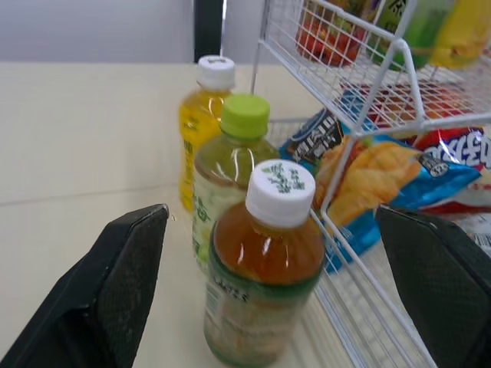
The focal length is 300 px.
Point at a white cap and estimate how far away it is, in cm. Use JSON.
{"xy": [281, 185], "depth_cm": 13.5}
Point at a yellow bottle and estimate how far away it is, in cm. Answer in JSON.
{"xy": [200, 110], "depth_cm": 25.1}
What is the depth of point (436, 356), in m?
0.071
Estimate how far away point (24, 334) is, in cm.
5.5
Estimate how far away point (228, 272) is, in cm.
15.0
